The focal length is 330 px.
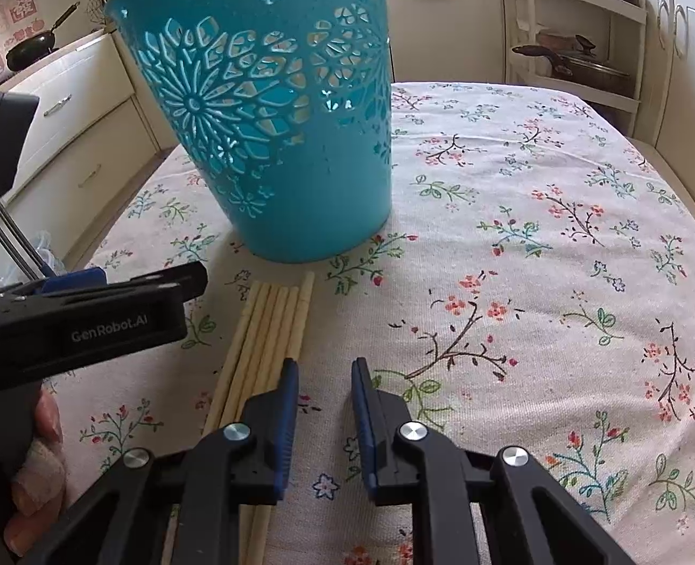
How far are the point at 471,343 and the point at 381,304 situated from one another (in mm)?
45

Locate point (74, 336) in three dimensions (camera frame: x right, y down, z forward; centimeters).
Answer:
(-8.0, 1.6, 7.2)

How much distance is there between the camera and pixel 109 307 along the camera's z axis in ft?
0.271

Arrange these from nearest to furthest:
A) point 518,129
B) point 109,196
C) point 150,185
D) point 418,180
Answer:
point 418,180 → point 518,129 → point 150,185 → point 109,196

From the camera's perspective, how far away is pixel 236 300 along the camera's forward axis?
0.166 meters

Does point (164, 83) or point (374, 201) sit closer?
point (164, 83)

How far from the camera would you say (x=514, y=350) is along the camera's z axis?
4.89 inches

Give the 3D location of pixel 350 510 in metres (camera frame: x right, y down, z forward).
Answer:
(0.002, 0.078, 0.094)

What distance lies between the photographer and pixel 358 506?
9.5 centimetres

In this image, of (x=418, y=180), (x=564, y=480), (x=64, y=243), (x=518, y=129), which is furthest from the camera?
(x=64, y=243)

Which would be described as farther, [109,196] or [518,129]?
[109,196]

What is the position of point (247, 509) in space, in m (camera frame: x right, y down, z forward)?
(-0.035, 0.082, 0.094)

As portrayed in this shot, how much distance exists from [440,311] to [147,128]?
1.577 m

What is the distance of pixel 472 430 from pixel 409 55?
1.072m

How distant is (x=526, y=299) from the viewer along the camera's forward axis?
5.50 inches

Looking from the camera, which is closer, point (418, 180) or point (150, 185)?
point (418, 180)

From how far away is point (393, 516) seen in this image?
9.1 cm

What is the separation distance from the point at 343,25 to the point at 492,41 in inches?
39.53

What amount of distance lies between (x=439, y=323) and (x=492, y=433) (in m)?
0.053

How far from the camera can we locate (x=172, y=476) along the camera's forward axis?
6.3 centimetres

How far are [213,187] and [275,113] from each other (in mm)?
58

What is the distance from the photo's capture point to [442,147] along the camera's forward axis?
236 mm

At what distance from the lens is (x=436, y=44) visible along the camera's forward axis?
79.2 cm
